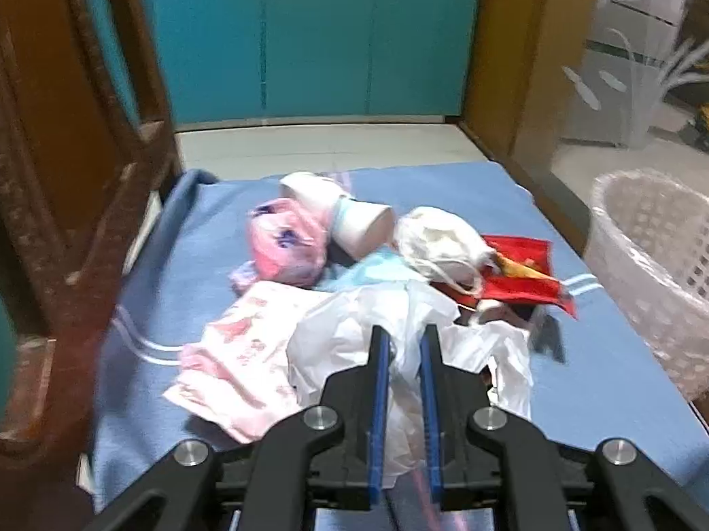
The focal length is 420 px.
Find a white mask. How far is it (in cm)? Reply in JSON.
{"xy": [442, 240], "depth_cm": 29.6}
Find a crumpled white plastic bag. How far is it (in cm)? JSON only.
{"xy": [336, 333], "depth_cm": 12.0}
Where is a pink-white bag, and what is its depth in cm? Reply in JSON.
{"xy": [245, 354], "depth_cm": 22.6}
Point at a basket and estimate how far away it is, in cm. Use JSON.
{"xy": [690, 273], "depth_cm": 48.7}
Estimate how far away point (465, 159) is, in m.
1.556
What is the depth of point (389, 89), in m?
1.641
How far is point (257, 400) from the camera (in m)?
0.191
